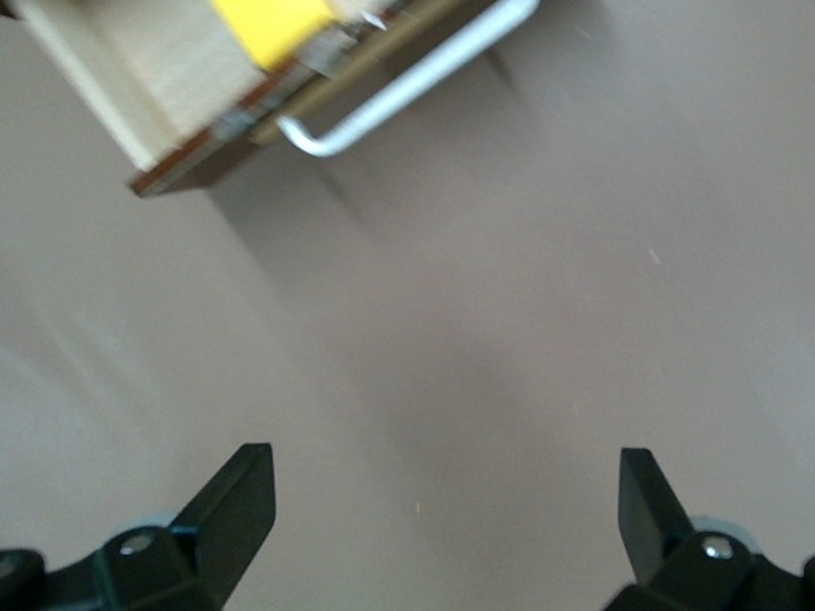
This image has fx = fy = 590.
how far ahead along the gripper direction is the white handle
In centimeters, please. ~18.7 cm.
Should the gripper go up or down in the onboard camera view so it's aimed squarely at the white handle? Up.
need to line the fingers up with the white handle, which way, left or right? Right.
